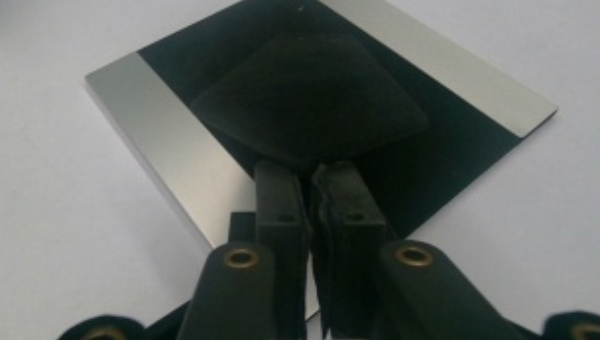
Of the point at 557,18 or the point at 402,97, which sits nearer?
the point at 402,97

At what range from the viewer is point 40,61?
8.40 inches

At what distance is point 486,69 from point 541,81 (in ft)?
0.084

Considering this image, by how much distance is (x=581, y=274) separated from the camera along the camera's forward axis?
161mm

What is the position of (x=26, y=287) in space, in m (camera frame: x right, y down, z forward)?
(-0.099, 0.043, 0.148)

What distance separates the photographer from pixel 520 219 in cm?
17.3

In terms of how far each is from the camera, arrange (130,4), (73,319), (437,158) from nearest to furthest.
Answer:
(73,319) → (437,158) → (130,4)

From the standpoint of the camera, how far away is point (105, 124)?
0.191 meters

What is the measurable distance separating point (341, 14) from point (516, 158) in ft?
0.389

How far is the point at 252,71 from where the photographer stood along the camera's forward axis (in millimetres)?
210

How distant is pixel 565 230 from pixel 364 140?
0.083 meters

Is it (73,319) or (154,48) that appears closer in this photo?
(73,319)

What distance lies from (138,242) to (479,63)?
0.182 metres

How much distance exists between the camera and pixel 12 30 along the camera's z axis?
22.7 centimetres

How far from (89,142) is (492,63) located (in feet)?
0.653

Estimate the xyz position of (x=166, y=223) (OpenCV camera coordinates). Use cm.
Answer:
(-5.3, 2.1, 16.5)

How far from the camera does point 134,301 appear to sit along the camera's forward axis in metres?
0.147

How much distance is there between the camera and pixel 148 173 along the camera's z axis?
0.177 m

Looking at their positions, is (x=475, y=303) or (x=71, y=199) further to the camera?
(x=71, y=199)

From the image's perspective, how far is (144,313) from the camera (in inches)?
5.70

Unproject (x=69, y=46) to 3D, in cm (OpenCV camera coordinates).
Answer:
(-12.6, -6.8, 22.1)

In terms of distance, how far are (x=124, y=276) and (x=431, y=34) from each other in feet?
0.632

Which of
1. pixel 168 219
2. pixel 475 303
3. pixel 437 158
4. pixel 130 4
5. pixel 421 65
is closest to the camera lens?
pixel 475 303
